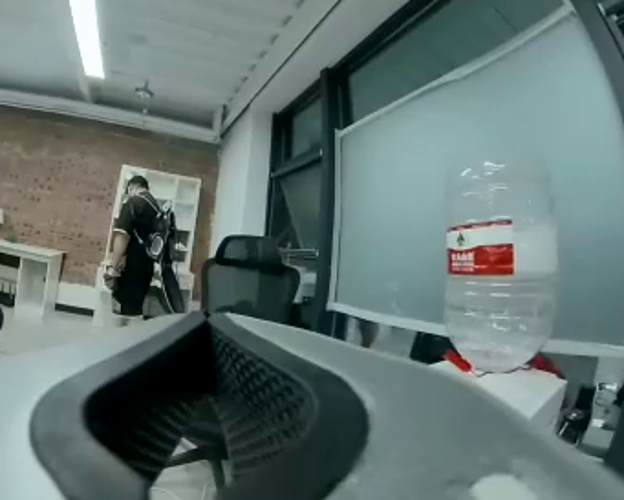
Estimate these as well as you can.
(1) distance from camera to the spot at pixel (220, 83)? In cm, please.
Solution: 242.2 cm.
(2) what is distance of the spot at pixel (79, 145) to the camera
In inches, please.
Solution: 90.8 in.
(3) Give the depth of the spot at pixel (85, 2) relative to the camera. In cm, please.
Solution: 82.4 cm.
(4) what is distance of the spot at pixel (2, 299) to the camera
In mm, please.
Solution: 1861 mm.
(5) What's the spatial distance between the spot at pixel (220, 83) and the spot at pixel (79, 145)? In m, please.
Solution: 1.911 m.
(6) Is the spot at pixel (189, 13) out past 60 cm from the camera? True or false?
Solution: True.
